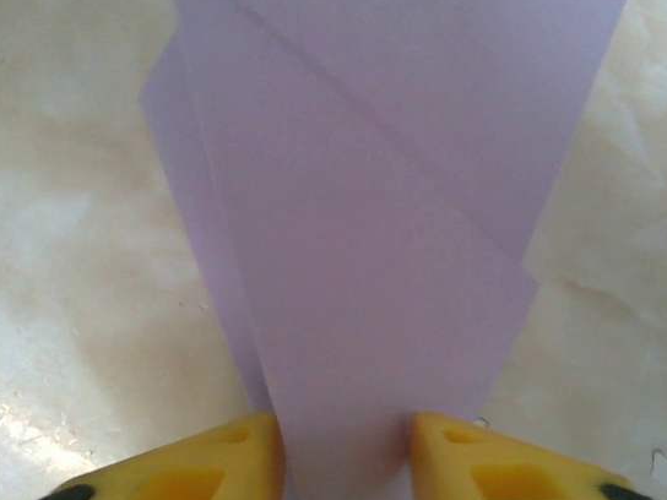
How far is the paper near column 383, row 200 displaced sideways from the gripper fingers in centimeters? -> Right: 0.8 cm.
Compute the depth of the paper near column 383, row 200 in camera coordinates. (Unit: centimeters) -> 11.5 cm.
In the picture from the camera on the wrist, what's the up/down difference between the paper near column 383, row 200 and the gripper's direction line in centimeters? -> Up: 3.4 cm.
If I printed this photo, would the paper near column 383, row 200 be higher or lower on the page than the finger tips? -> Higher.
